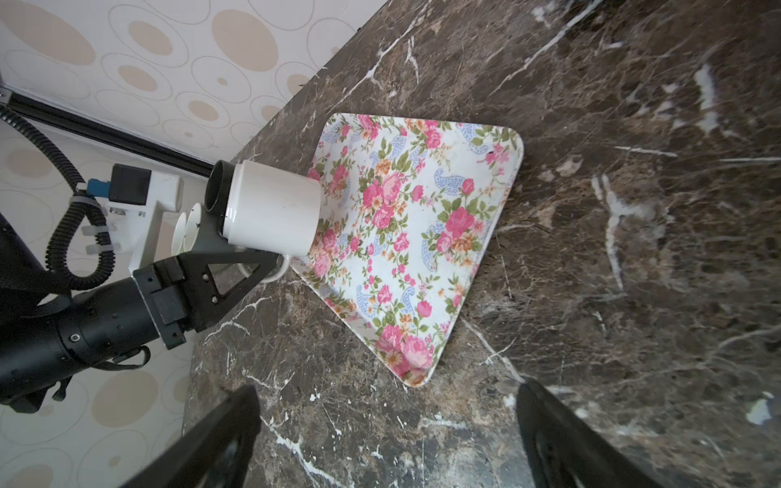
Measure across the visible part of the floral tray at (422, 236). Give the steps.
True size ≈ 21.4 cm
Opposite edges: (347, 326), (432, 120)
Size in pixels = sqrt((432 - 347)^2 + (326 - 120)^2) = 223 px
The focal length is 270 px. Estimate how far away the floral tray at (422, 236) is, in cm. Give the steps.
Depth = focal length * true size / size in pixels = 270 * 21.4 / 223 = 25.9 cm
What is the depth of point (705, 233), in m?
0.145
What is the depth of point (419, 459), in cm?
22.8
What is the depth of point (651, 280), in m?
0.156
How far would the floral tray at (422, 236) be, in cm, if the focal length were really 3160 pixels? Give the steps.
Depth = focal length * true size / size in pixels = 3160 * 21.4 / 223 = 303.2 cm
